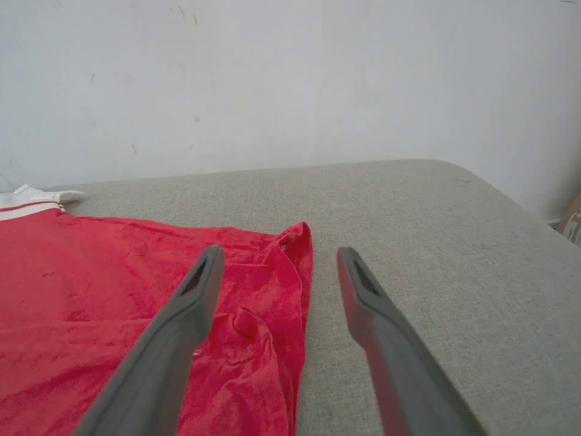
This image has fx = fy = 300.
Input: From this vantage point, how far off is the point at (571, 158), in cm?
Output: 69.9 cm.
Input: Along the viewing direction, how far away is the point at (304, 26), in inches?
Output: 18.4 in.
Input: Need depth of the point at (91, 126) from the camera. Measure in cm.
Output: 50.7 cm.
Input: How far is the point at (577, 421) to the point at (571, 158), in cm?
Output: 75.6 cm.
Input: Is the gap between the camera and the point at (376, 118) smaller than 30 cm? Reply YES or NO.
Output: NO.
